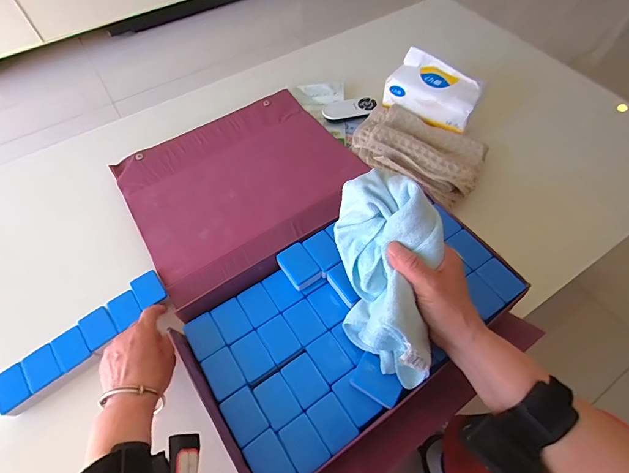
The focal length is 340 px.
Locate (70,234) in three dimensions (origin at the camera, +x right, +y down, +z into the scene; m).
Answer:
(-0.403, -0.004, 0.569)

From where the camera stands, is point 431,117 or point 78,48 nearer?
point 431,117

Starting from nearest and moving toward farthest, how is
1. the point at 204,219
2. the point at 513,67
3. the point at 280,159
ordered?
the point at 204,219
the point at 280,159
the point at 513,67

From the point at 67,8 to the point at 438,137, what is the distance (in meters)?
1.658

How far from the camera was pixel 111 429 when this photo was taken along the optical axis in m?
0.313

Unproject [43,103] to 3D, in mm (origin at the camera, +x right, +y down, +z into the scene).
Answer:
(-1239, -609, 1574)

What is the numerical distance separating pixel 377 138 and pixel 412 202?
1.005 ft

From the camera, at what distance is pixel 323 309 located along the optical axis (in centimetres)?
42.5

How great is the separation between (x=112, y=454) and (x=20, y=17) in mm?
1756

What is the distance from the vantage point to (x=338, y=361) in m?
0.393

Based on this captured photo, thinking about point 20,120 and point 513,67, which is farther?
point 20,120

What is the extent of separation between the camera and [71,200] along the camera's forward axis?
59.2 centimetres

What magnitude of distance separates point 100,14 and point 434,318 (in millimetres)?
1885

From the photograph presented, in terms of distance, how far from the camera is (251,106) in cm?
69.3

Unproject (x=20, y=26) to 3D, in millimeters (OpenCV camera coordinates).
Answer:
(-1159, -828, 1356)

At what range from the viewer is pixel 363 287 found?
365 millimetres

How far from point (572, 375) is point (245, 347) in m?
1.257

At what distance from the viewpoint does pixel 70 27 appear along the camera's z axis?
1458 mm

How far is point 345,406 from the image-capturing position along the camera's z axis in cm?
36.9

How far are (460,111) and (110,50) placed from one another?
164.9 centimetres

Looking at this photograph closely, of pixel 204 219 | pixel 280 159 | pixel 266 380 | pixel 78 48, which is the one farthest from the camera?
pixel 78 48

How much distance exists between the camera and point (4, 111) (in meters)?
1.545

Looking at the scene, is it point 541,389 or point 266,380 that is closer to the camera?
point 541,389
